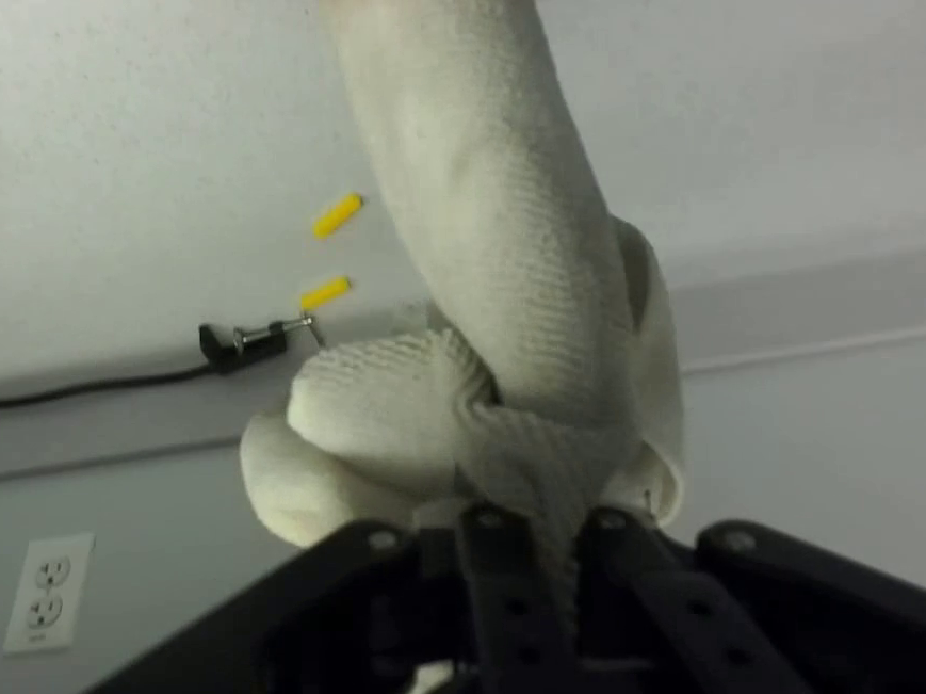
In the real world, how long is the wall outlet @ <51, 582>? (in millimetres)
~112 millimetres.
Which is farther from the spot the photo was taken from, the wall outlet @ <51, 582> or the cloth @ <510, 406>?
The wall outlet.
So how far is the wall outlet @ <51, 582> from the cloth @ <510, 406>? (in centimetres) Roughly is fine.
~72 centimetres.
